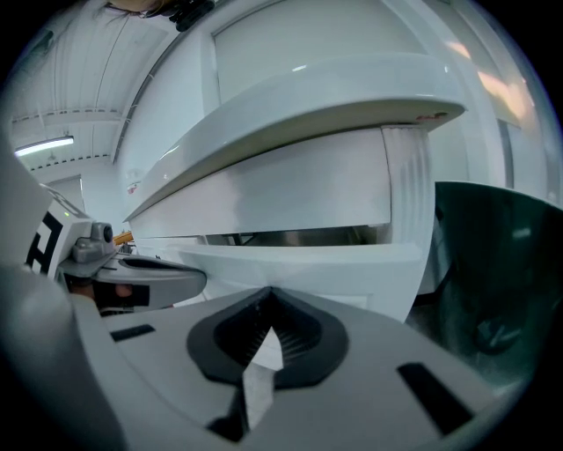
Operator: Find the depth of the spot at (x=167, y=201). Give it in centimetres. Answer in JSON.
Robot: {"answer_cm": 22.3}
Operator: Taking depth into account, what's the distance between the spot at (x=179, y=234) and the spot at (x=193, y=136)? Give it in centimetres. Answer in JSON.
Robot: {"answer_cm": 20.7}
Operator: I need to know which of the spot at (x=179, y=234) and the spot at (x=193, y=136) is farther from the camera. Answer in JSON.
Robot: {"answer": "spot at (x=179, y=234)"}
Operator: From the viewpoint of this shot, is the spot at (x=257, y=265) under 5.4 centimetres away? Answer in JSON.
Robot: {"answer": false}
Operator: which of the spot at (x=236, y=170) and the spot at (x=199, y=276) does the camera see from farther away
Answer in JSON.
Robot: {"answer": "spot at (x=236, y=170)"}
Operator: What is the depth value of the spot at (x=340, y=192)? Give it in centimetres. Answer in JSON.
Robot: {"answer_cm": 11.5}
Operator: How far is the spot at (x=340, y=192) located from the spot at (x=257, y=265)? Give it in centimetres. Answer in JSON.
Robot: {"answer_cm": 10.0}
